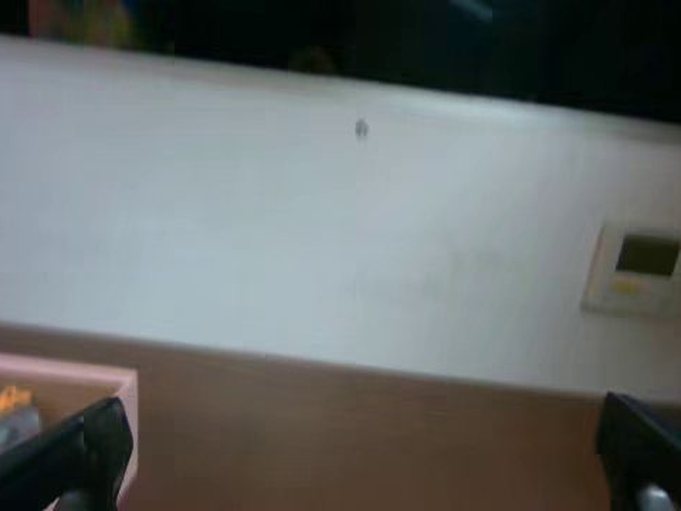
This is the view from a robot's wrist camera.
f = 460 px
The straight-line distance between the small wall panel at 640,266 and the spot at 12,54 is 86.3 centimeters.
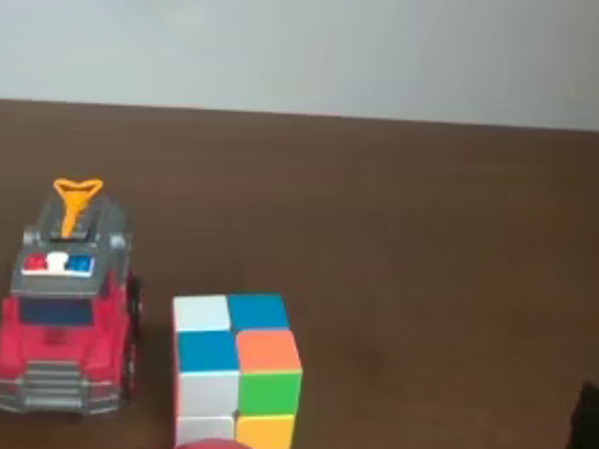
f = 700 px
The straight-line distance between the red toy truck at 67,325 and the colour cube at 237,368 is 7.8 centimeters.
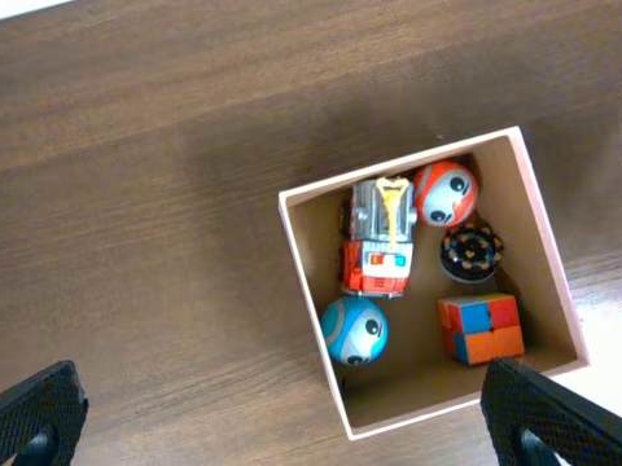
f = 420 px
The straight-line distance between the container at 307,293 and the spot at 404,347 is 15.3 centimeters.
